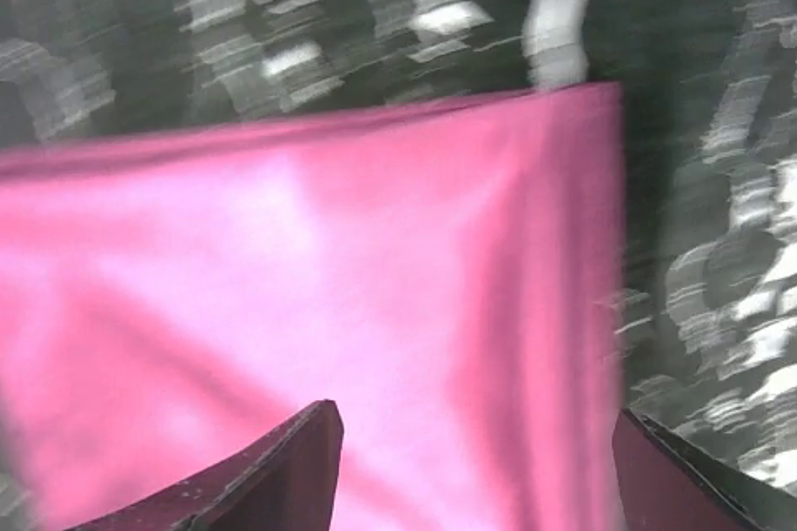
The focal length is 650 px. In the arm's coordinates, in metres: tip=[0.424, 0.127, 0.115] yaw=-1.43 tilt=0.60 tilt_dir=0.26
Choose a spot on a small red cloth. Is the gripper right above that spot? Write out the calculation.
Small red cloth: at (402, 263)
Where the gripper would land: (496, 316)
Offset right in the image ≈ -0.036 m
Offset up in the image ≈ 0.020 m
Image right, in the arm's axes = (cos(yaw), sin(yaw)) = (cos(-1.43), sin(-1.43)) = (0.140, -0.990)
Image up, in the arm's axes = (-sin(yaw), cos(yaw)) = (0.990, 0.140)
Move = offset right × image right + offset up × image up = -0.036 × (0.140, -0.990) + 0.020 × (0.990, 0.140) = (0.015, 0.038) m
Target = tip + move = (0.424, 0.127) + (0.015, 0.038) = (0.439, 0.165) m
Distance to move = √(0.015² + 0.038²) = 0.041 m
Lined up (within 0.02 m)? 0.041 ≥ 0.02, so no
